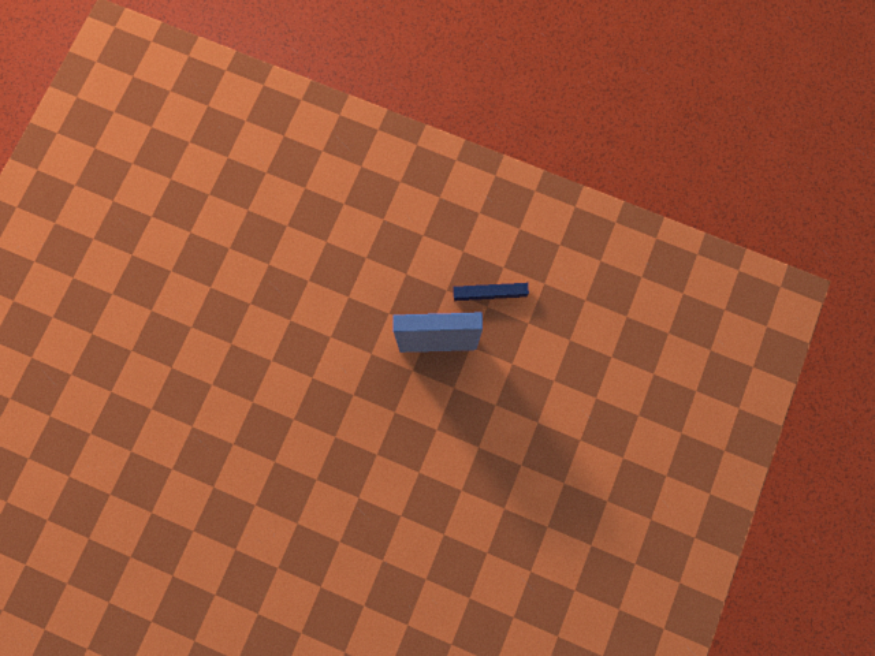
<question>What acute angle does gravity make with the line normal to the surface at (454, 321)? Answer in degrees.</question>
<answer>~0 deg</answer>
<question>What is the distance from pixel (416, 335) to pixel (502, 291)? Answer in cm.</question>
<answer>~13.8 cm</answer>
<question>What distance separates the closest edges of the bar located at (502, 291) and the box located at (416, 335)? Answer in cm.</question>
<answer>~3.9 cm</answer>
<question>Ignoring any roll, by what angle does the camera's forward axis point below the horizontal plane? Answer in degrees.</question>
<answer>~79 deg</answer>
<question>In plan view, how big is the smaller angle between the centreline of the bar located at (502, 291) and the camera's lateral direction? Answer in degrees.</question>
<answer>~3 deg</answer>
